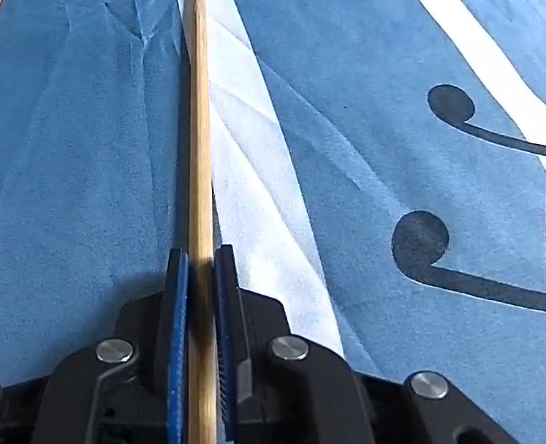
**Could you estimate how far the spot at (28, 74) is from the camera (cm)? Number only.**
17.1

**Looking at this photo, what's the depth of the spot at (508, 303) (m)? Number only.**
0.133

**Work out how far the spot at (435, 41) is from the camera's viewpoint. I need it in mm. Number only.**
199

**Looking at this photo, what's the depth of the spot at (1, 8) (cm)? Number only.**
19.7

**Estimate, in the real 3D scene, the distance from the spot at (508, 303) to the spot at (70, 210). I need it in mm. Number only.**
148

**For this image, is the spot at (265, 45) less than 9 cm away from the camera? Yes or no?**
no

